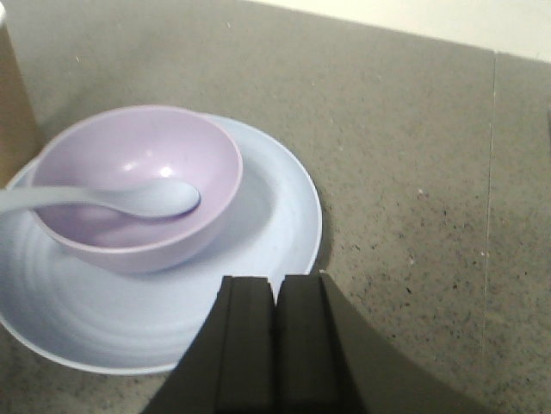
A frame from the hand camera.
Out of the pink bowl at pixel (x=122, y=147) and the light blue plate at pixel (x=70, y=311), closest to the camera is the light blue plate.
